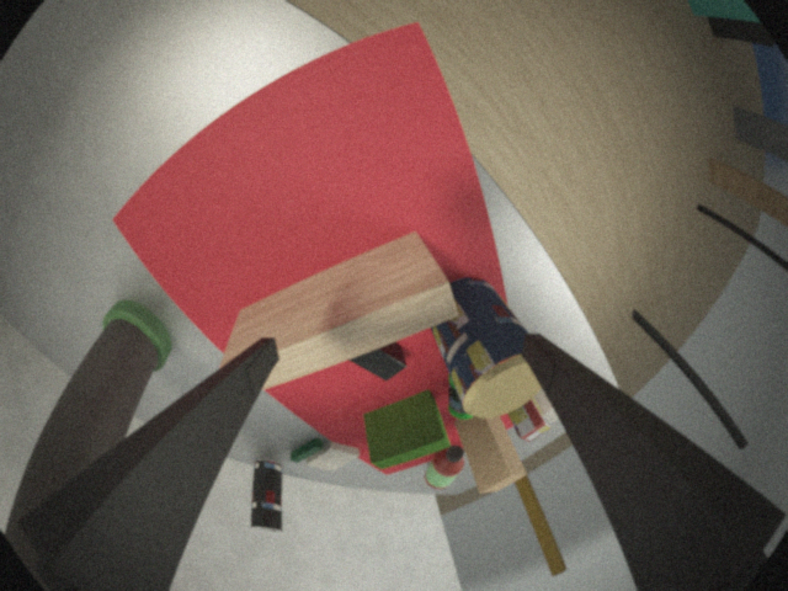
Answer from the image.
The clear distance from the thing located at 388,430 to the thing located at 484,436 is 3.1 inches.
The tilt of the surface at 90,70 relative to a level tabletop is 0 deg.
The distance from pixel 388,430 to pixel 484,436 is 5.7 inches.
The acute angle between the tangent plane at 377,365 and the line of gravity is 90 deg.
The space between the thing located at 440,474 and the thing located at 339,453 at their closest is 5.5 inches.
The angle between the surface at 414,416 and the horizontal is 90 deg.
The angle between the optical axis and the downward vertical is 36 deg.
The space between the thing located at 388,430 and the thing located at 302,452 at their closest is 3.5 inches.
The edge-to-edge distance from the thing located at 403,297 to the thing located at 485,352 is 1.3 inches.
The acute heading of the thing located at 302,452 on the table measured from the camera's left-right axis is 42 deg.
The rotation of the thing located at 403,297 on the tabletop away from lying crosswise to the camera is 20 deg.
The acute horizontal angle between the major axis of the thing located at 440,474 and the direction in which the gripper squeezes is 81 deg.
